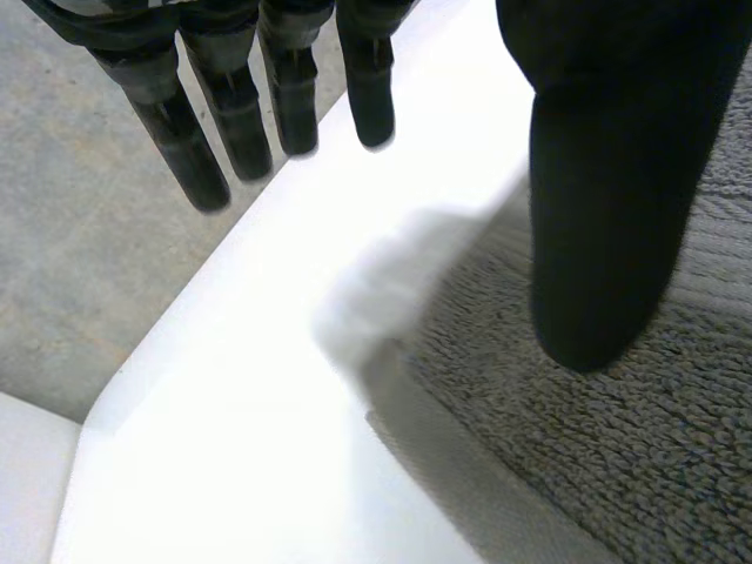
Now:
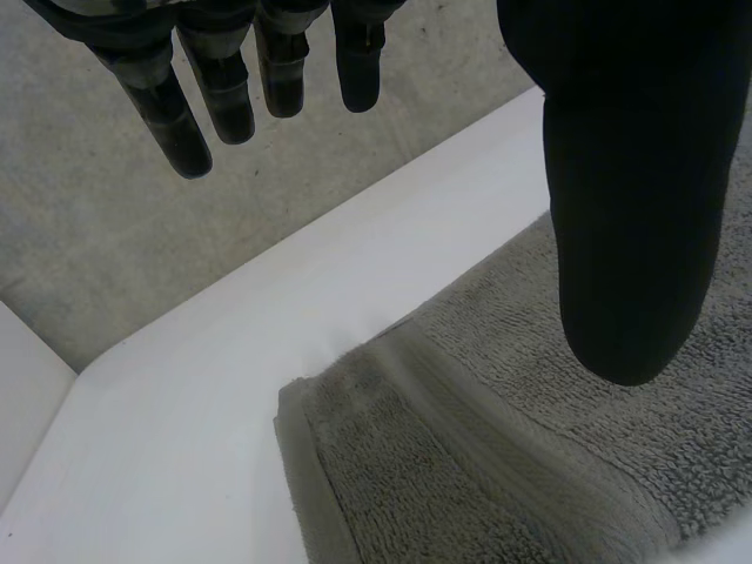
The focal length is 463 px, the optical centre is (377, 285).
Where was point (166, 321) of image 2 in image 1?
[160, 330]
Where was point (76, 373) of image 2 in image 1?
[79, 423]
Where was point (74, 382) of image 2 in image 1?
[79, 437]
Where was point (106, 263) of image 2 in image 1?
[62, 285]
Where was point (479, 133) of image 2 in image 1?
out of view
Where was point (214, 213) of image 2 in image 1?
[170, 182]
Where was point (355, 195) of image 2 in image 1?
[331, 108]
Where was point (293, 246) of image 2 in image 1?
[279, 190]
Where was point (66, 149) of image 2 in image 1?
out of view
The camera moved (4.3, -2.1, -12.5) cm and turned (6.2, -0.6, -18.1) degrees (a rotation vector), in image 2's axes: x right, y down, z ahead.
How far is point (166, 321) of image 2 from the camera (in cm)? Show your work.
Same point in image 1: (160, 330)
Lens distortion: small
Without the rotation = (160, 330) rotated by (-6.2, 0.6, 18.1) degrees = (153, 310)
Disparity in x = 153 - 166 = -13 px
Pixels from centre = 153 - 377 = -224 px
Depth = (focal length · move right - pixels from centre · move ahead) / disparity = (463 · 4.3 - (-224) · (-12.5)) / (-13) = (1990.9 - 2800) / (-13) = -809.1 / (-13) = 62.2 cm
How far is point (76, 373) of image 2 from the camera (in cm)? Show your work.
Same point in image 1: (79, 423)
Lens distortion: small
Without the rotation = (79, 423) rotated by (-6.2, 0.6, 18.1) degrees = (41, 375)
Disparity in x = 41 - 76 = -35 px
Pixels from centre = 41 - 377 = -336 px
Depth = (focal length · move right - pixels from centre · move ahead) / disparity = (463 · 4.3 - (-336) · (-12.5)) / (-35) = (1990.9 - 4200) / (-35) = -2209.1 / (-35) = 63.1 cm
